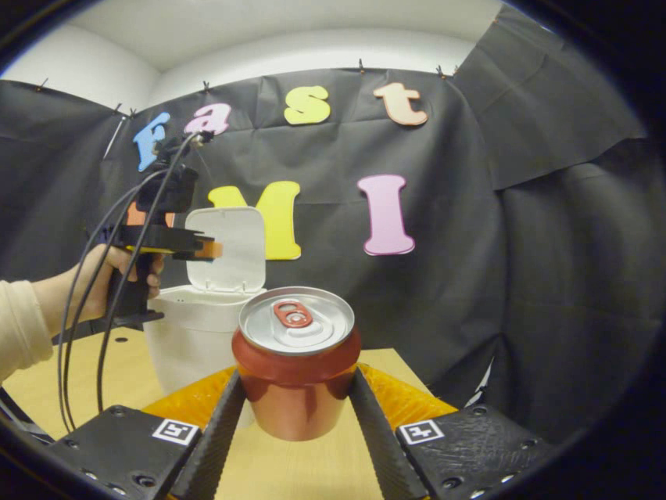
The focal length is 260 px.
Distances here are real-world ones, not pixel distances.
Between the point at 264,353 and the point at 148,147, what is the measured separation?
4.363ft

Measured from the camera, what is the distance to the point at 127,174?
2.768 feet

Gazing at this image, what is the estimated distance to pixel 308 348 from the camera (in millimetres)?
91

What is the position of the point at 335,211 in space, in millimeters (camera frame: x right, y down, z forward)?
(11, -145, 828)

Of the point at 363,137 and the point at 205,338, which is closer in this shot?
the point at 205,338

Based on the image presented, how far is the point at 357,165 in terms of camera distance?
83.7 cm

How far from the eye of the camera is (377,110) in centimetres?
83.1

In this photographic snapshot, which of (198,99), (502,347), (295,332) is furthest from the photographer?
(198,99)

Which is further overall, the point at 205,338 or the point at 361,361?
the point at 361,361

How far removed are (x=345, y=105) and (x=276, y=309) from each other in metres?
1.030

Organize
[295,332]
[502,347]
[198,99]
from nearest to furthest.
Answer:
[295,332]
[502,347]
[198,99]

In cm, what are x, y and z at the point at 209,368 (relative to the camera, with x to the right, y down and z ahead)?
(-18.4, 20.8, 30.8)

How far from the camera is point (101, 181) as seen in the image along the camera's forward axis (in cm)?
79.2

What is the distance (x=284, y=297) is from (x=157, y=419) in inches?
3.55

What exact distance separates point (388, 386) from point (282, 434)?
7.5 cm

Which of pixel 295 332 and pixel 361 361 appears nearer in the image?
pixel 295 332

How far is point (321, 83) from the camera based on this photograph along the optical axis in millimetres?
877

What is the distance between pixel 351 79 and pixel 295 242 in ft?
2.864

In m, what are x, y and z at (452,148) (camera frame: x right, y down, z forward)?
(0.451, -0.422, 0.771)

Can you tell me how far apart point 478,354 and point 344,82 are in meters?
1.358

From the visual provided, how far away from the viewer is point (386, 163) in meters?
0.814

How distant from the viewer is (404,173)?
0.796m

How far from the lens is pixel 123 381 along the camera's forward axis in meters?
0.371
